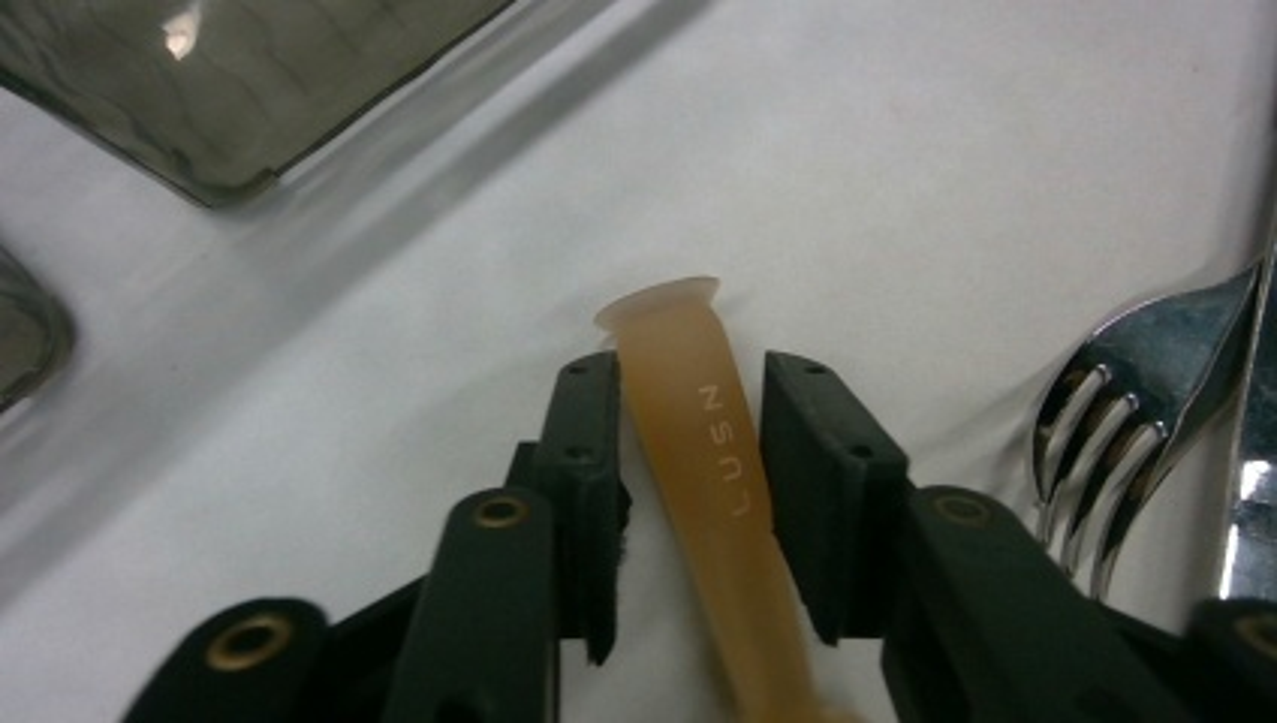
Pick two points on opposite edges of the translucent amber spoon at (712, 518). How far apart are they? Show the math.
Actual span ≈ 1.3 cm
Opposite edges: (676, 530), (768, 500)
Span in the image = √((768 - 676)² + (530 - 500)²) = 97 px
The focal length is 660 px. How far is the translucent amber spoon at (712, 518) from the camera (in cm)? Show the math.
Depth = focal length · actual span / span in the image = 660 · 1.3 / 97 = 8.8 cm
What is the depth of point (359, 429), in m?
0.111
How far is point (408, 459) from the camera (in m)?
0.110
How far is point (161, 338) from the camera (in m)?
0.113
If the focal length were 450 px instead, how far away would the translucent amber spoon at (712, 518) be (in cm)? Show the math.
Depth = focal length · actual span / span in the image = 450 · 1.3 / 97 = 6.0 cm
